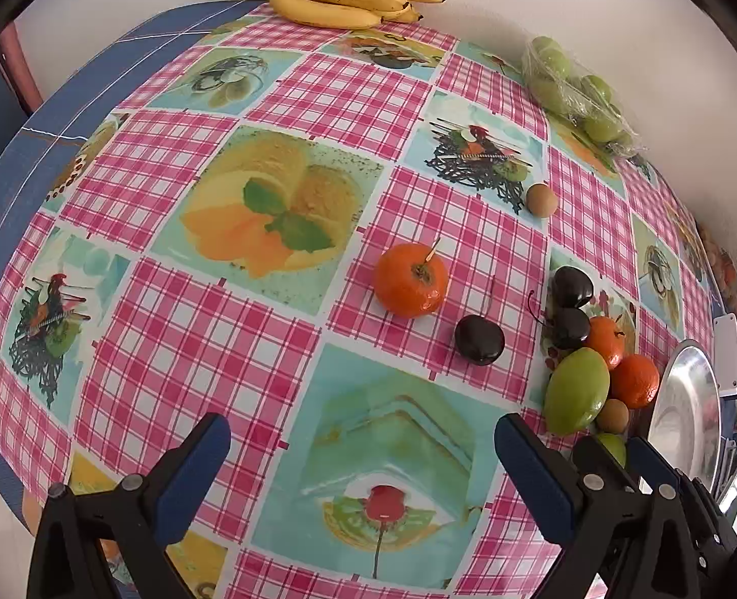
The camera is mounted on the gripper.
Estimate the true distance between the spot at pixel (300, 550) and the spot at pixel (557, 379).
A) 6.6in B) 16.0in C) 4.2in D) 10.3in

A

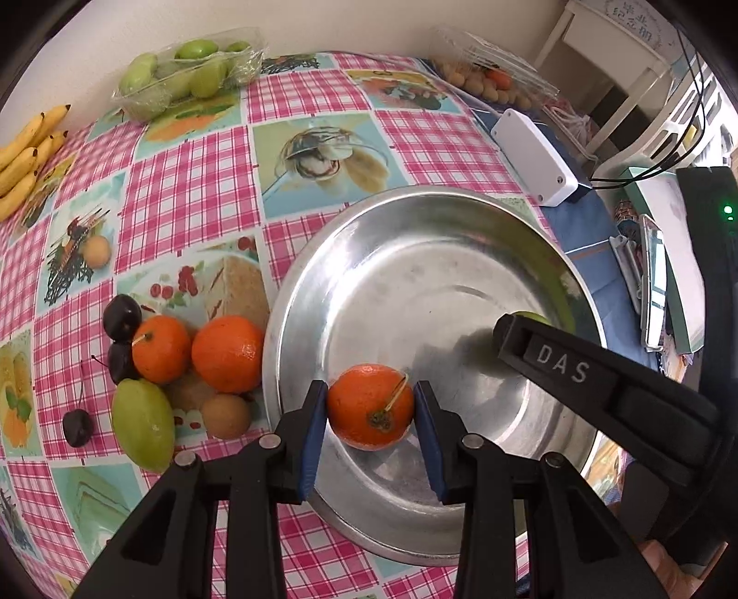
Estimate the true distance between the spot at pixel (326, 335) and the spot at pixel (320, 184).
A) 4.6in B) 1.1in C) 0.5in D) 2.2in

A

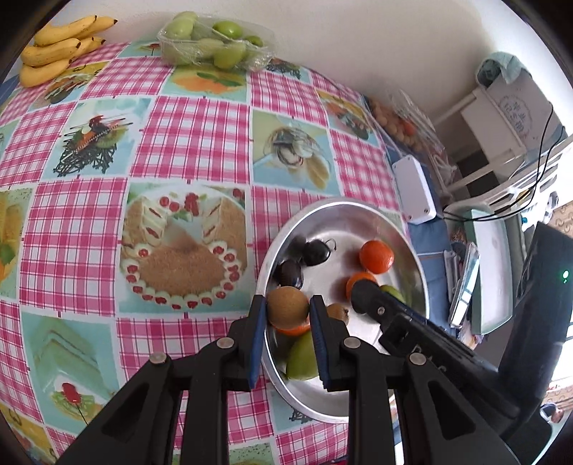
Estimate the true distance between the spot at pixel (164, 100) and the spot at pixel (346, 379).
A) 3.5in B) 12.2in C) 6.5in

B

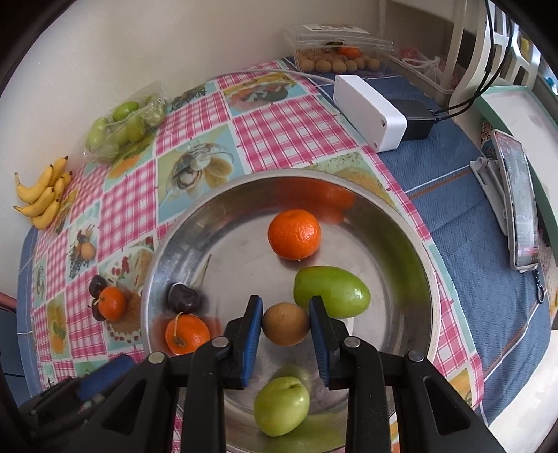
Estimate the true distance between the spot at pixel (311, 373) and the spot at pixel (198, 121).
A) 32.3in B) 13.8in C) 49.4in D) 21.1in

B

